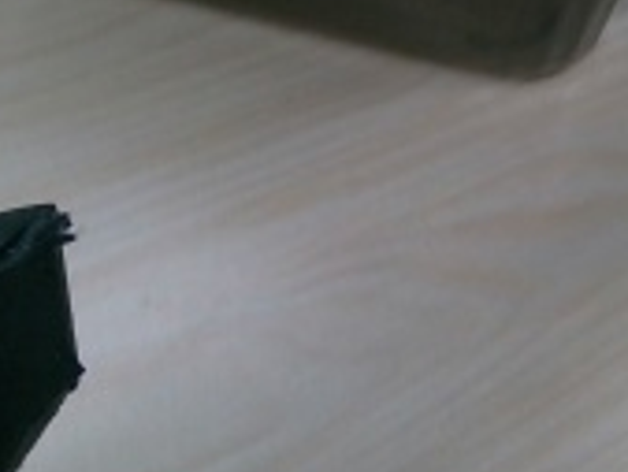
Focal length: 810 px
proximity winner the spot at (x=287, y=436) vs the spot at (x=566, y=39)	the spot at (x=287, y=436)
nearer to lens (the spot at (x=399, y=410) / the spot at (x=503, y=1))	the spot at (x=399, y=410)
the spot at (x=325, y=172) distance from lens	8.9 in
